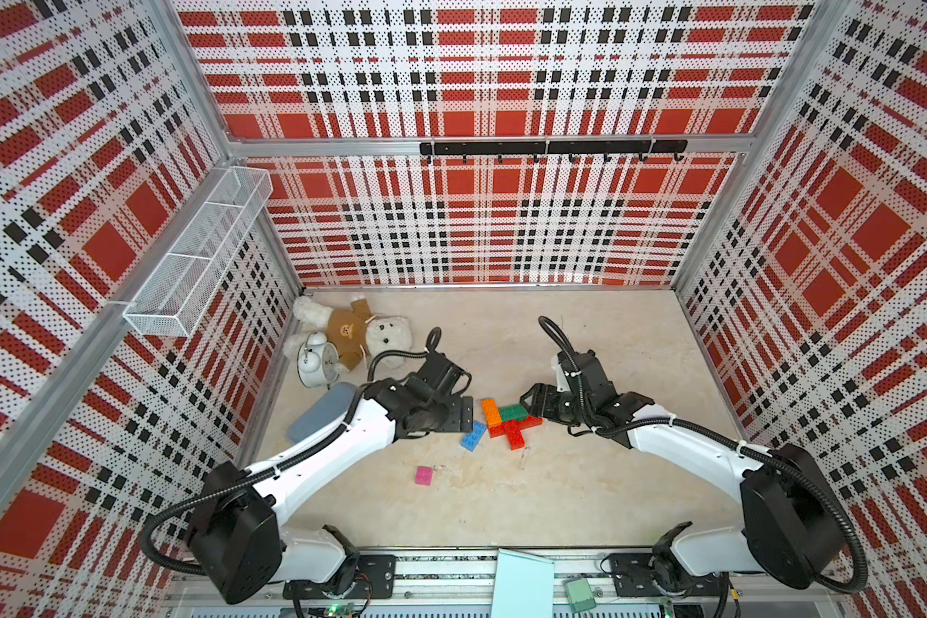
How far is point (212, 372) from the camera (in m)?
0.876
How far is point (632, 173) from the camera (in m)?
0.996
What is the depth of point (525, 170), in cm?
99.1
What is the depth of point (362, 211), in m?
1.071
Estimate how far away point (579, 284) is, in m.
1.296
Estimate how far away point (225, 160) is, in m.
0.905
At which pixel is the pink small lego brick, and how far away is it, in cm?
(423, 474), 86.2 cm
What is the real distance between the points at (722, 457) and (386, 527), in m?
0.634
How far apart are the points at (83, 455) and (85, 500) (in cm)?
6.4
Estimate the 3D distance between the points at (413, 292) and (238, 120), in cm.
62.4
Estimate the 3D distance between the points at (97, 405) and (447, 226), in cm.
82.3
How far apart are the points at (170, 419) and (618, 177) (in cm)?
110.8
